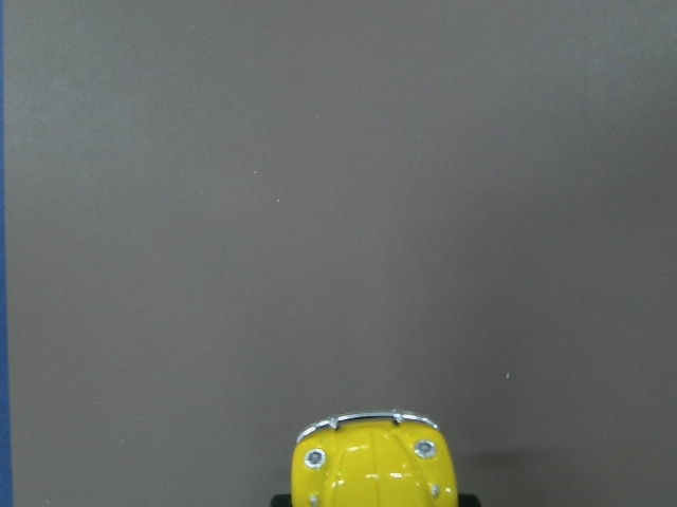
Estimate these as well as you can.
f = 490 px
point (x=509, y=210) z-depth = 23.0 centimeters.
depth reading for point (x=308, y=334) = 23.1 centimeters.
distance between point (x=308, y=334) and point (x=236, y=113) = 11.1 centimeters.
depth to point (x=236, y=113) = 23.6 centimeters.
